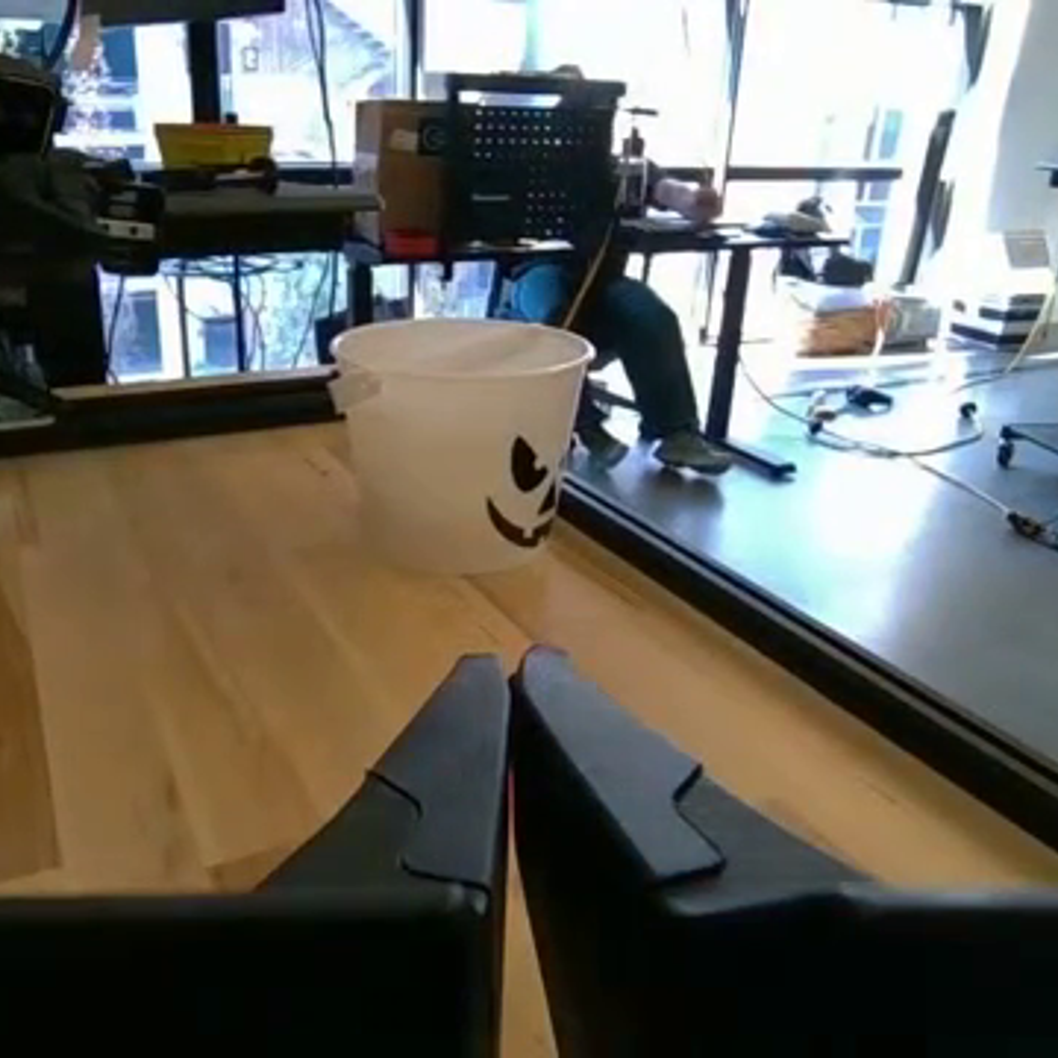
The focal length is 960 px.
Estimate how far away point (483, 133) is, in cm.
237.1
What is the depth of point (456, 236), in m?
2.459
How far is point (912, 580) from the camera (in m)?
2.561
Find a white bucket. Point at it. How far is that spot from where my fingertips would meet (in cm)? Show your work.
Where the fingertips would meet: at (520, 692), depth ~ 10.9 cm
White bucket: at (456, 386), depth ~ 47.6 cm
Forward = object depth - fingertip depth = 47.6 - 10.9 = 36.7 cm
Right of the fingertips ~ 0.4 cm
Down from the fingertips ~ -9.0 cm
Straight-line distance = sqrt(forward**2 + right**2 + down**2) = sqrt(36.7**2 + 0.4**2 + (-9.0)**2) = 37.8 cm
